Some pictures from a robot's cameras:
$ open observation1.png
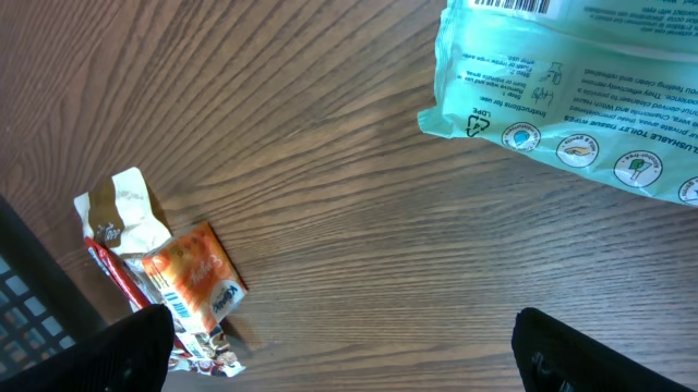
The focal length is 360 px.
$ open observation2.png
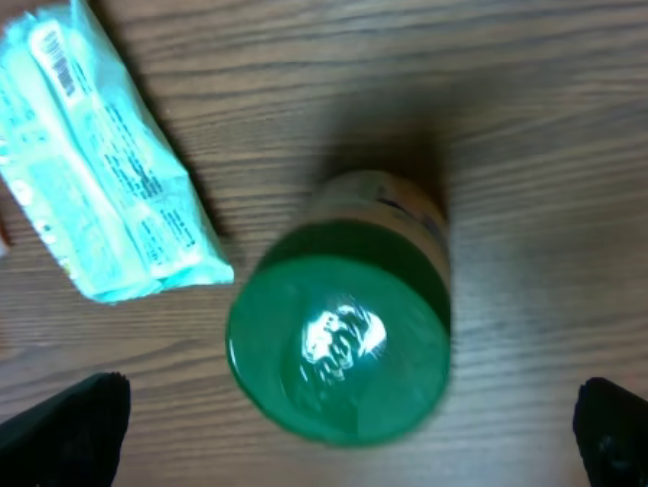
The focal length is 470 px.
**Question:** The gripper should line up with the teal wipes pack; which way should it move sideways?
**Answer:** left

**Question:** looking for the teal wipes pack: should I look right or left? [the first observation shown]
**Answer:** right

